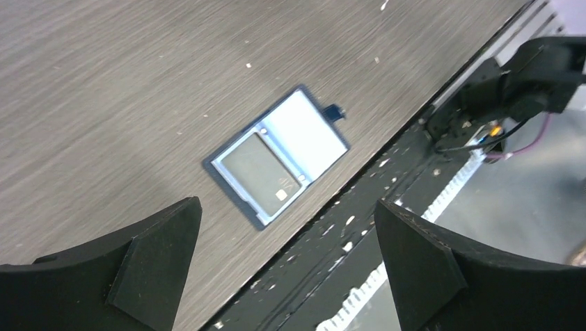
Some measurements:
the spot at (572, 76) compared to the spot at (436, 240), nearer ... The spot at (436, 240).
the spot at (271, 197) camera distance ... 13.5 inches.
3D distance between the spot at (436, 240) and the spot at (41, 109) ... 13.8 inches.
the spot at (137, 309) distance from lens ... 3.5 inches.
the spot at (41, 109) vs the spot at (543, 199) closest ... The spot at (41, 109).
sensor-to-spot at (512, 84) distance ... 14.5 inches.
